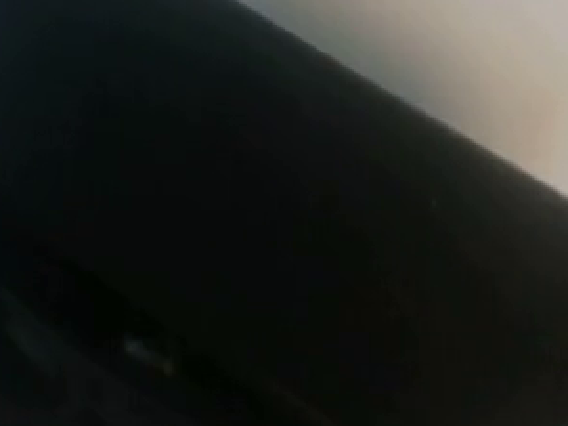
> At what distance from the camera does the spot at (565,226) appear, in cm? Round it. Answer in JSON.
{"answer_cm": 24}
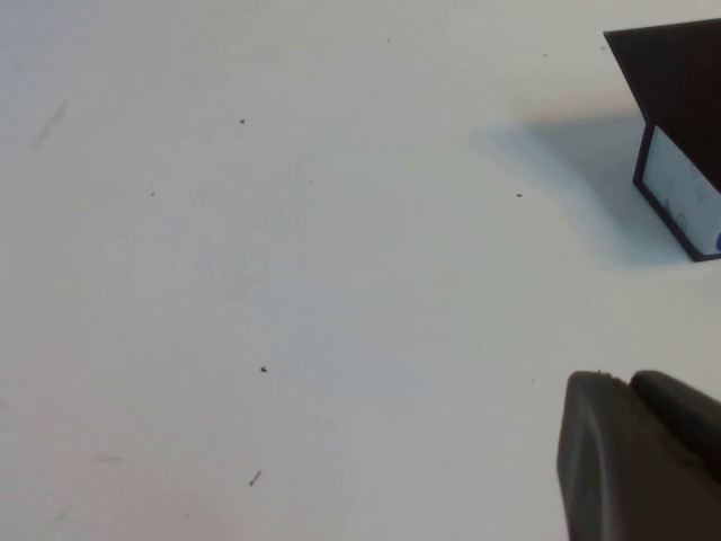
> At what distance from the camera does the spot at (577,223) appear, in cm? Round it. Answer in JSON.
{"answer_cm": 35}
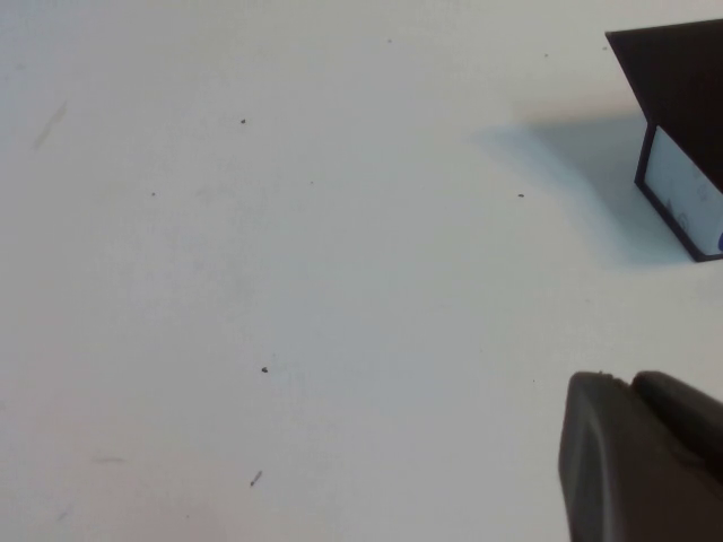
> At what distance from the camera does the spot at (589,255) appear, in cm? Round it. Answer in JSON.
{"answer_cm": 33}
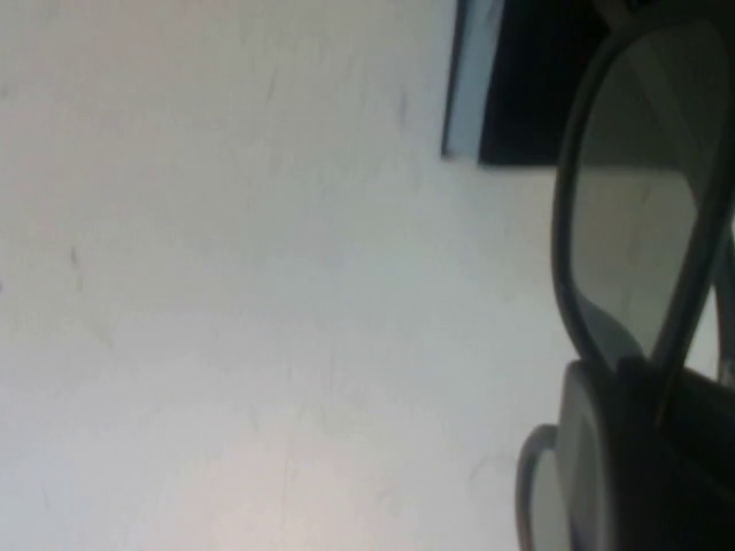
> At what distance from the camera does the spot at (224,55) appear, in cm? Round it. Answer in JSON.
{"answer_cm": 21}
